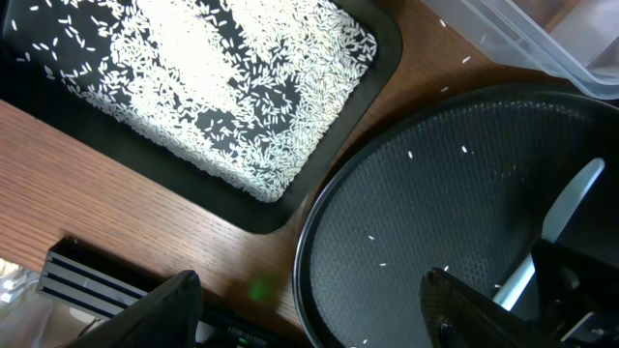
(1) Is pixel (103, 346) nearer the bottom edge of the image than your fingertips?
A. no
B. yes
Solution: B
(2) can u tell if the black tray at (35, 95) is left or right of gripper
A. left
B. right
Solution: A
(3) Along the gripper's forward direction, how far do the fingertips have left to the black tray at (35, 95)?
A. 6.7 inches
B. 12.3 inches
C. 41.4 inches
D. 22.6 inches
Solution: A
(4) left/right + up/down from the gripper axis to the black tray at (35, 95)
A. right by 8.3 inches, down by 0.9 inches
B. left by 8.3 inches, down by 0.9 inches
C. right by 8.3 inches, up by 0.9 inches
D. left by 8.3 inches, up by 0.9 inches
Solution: D
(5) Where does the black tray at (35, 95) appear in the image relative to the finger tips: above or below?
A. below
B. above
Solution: B
